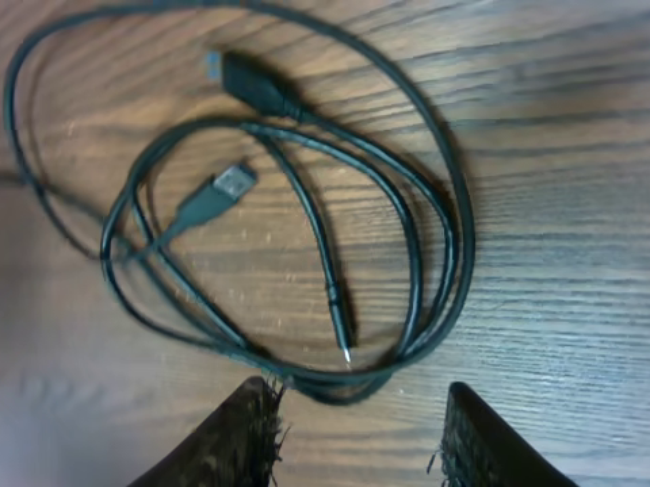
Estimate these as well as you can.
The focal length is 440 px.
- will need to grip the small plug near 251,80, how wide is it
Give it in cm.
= 1.6
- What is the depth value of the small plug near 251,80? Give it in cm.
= 15.3
